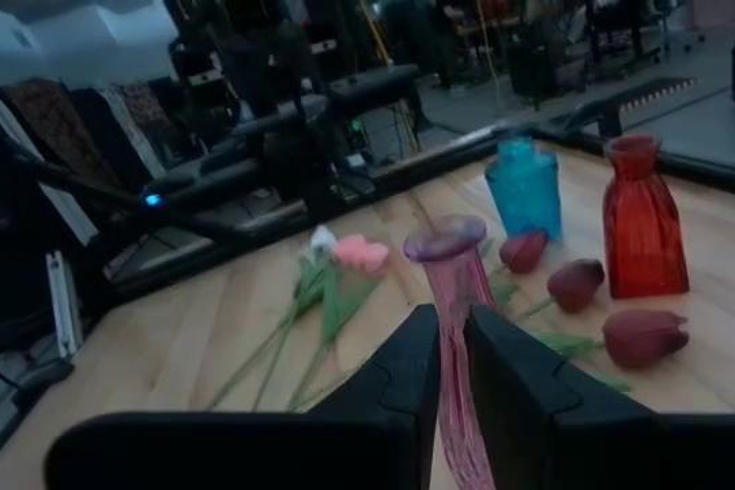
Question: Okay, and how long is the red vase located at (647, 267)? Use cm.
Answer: about 11 cm

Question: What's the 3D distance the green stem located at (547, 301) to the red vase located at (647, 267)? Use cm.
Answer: about 8 cm

